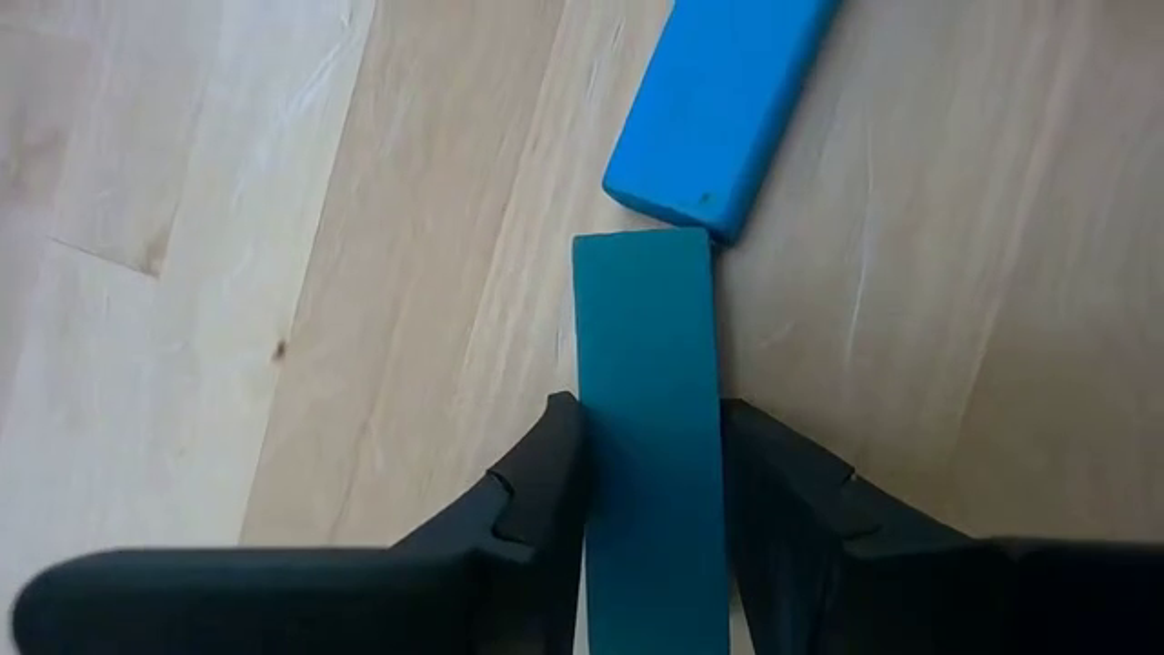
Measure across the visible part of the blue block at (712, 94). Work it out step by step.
Real span ≈ 2.6 cm
Edge pixels: (647, 68), (785, 125)
Span in pixels = sqrt((785 - 647)^2 + (125 - 68)^2) = 149 px
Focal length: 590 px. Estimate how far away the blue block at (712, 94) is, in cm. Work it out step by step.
Distance = focal length * real span / span in pixels = 590 * 2.6 / 149 = 10.3 cm
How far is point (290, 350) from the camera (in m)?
0.141
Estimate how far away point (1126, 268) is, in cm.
9.4
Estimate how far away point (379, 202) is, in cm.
13.5
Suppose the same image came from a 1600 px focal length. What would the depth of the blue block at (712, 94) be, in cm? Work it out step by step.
Distance = focal length * real span / span in pixels = 1600 * 2.6 / 149 = 27.9 cm
